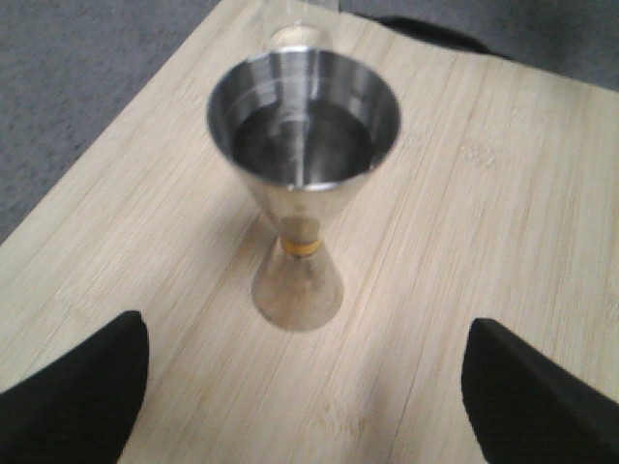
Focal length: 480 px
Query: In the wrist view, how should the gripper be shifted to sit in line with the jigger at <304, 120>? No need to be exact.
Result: left by 0 cm, up by 5 cm
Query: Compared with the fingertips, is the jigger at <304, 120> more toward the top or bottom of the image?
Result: top
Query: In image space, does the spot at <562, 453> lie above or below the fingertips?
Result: below
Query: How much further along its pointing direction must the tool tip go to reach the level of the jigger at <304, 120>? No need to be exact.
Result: approximately 4 cm
